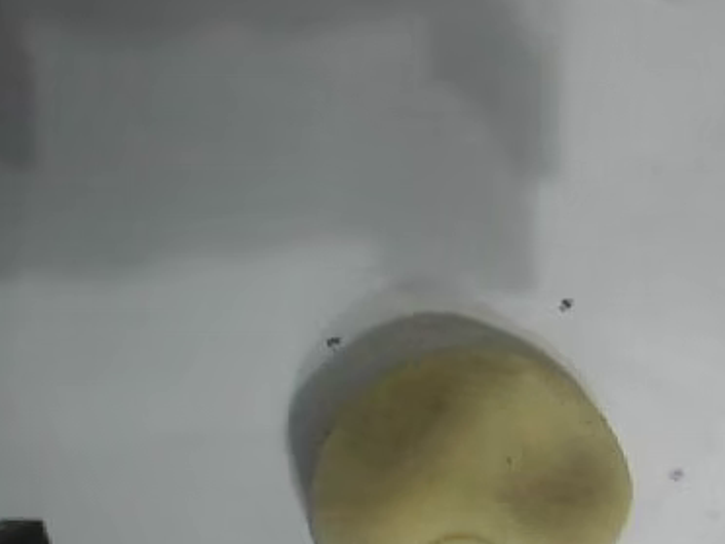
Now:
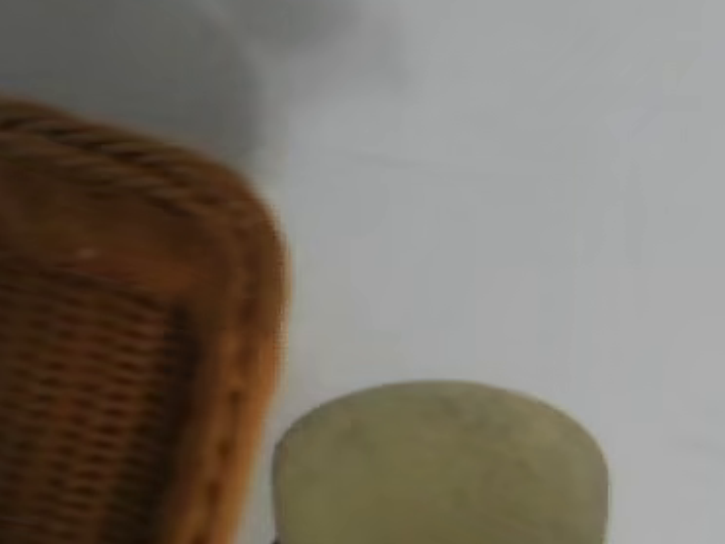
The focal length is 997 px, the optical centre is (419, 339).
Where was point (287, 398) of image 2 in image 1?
out of view
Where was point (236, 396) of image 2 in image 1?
out of view
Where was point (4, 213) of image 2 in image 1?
out of view
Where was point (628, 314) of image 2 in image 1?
out of view
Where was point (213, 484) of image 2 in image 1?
out of view
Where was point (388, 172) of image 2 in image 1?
out of view
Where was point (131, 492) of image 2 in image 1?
out of view
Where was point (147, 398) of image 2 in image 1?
out of view
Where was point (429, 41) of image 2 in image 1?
out of view
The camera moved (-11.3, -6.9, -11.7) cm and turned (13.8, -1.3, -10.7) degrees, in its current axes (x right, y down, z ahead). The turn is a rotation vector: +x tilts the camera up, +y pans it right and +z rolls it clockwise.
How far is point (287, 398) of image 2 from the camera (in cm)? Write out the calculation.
Match in image 1: out of view, so can't triangulate
Estimated depth ~ 33.3 cm
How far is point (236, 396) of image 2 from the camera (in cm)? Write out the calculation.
Match in image 1: out of view, so can't triangulate
Estimated depth ~ 26.6 cm
